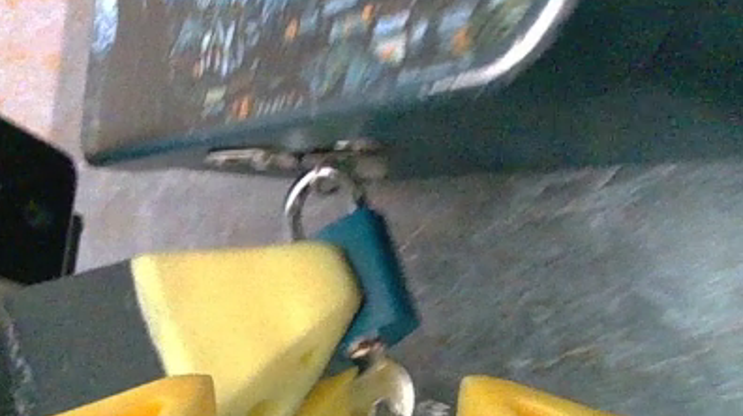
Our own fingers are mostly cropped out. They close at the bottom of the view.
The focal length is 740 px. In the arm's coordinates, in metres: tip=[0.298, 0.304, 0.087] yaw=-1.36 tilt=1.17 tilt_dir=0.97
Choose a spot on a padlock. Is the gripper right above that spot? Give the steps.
Padlock: pixel (387, 319)
Spot straight below the gripper: (682, 389)
Offset right in the image ≈ -0.026 m
Offset up in the image ≈ 0.013 m
Image right, in the arm's axes = (cos(yaw), sin(yaw)) = (cos(-1.36), sin(-1.36)) = (0.209, -0.978)
Image up, in the arm's axes = (-sin(yaw), cos(yaw)) = (0.978, 0.209)
Move = offset right · image right + offset up · image up = -0.026 · (0.209, -0.978) + 0.013 · (0.978, 0.209) = (0.007, 0.028) m
Goal = tip + move = (0.298, 0.304) + (0.007, 0.028) = (0.305, 0.332) m
Distance to move = √(0.007² + 0.028²) = 0.029 m
Lined up (within 0.02 m)? 0.029 ≥ 0.02, so no
